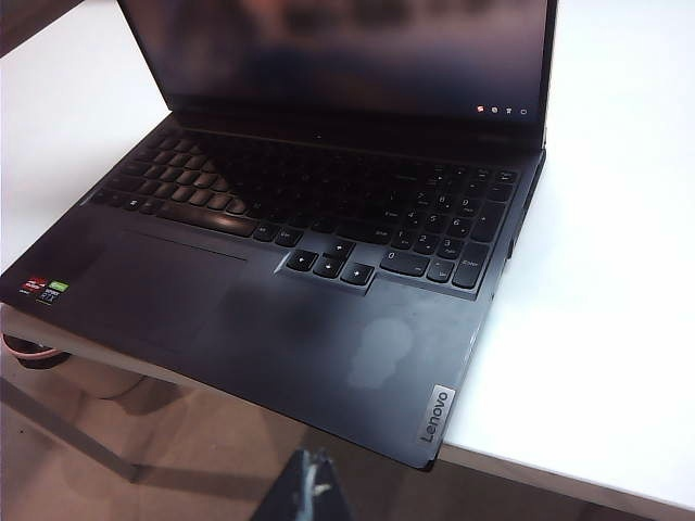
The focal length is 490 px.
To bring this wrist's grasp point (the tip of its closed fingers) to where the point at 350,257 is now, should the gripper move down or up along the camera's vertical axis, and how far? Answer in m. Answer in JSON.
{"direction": "up", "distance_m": 0.038}

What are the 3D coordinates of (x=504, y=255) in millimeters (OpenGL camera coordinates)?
(90, 2, -296)

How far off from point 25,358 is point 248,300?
98.5 centimetres

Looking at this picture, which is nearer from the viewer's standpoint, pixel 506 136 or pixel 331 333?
pixel 331 333

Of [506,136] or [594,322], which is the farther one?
[506,136]

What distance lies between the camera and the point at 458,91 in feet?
1.140

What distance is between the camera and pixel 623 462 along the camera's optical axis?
228 mm

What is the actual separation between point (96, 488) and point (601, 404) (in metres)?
1.187

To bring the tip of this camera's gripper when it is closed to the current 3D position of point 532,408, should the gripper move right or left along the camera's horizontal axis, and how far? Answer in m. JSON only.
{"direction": "right", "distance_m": 0.100}

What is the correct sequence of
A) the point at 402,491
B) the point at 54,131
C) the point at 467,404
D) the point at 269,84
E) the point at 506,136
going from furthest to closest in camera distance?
the point at 402,491, the point at 54,131, the point at 269,84, the point at 506,136, the point at 467,404

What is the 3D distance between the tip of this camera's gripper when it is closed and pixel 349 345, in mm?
180

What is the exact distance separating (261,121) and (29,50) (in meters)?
0.586

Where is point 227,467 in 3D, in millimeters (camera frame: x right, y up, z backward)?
(-273, -450, -1072)

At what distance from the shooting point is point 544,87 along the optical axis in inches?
12.58

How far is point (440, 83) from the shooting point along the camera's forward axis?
34.9cm

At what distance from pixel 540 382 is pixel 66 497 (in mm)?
1214

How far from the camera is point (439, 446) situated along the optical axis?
0.231 m

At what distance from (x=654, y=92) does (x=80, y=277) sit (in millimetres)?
467

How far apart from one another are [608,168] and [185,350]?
31.3 centimetres

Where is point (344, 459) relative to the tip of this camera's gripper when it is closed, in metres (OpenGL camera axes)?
(-0.010, -0.379, -0.931)

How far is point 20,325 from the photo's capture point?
0.374 meters

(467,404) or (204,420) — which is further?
(204,420)

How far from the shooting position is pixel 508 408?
25.5cm

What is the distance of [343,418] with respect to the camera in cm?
24.9

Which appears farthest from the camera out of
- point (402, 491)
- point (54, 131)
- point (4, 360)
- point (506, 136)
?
point (4, 360)

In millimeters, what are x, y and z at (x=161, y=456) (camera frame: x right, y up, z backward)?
(-434, -446, -1121)

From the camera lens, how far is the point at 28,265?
15.13 inches
